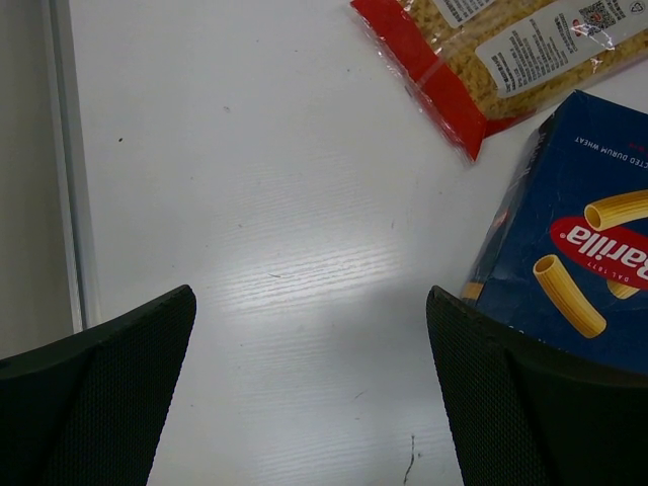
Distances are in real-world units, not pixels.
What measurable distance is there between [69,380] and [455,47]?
347 mm

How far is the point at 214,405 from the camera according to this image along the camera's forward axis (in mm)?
356

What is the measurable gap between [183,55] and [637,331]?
448mm

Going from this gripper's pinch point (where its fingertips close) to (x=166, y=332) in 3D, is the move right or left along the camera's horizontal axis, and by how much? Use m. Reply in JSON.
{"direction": "left", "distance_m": 0.042}

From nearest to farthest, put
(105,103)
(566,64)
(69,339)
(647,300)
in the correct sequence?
(69,339), (647,300), (566,64), (105,103)

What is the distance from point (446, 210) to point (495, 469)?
28.2 centimetres

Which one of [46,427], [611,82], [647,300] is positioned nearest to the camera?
[46,427]

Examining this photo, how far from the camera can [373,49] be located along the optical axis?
1.220 ft

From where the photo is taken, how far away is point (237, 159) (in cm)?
37.8

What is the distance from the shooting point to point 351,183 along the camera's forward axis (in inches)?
14.24

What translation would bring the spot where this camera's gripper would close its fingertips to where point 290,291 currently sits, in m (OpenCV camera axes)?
(-0.024, 0.023, 0.209)

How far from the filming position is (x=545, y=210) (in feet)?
0.890

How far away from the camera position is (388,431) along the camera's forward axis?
335 millimetres

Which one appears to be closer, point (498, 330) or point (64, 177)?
point (498, 330)

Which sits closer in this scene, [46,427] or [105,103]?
[46,427]

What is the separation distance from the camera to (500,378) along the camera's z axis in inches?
3.34

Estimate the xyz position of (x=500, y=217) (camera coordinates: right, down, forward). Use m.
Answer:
(0.141, -0.024, 0.316)

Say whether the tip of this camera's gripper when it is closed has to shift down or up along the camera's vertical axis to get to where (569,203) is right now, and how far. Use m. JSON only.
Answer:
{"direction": "up", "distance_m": 0.047}

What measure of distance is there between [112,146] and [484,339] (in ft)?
1.349

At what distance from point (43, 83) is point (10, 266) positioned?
0.208 meters

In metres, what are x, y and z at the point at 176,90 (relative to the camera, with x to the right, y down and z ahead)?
(-0.147, -0.156, 0.394)

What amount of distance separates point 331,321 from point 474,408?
25.4 cm

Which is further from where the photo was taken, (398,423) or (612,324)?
(398,423)

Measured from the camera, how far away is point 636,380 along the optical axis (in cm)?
6.4

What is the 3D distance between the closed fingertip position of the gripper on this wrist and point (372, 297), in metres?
0.207

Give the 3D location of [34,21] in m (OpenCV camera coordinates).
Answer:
(-0.331, -0.258, 0.451)

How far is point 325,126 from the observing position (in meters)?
0.370
